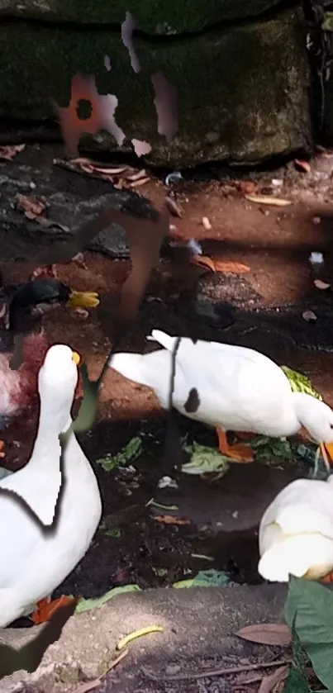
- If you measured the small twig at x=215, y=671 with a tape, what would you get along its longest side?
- about 0.23 meters
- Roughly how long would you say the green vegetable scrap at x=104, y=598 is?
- about 0.11 meters
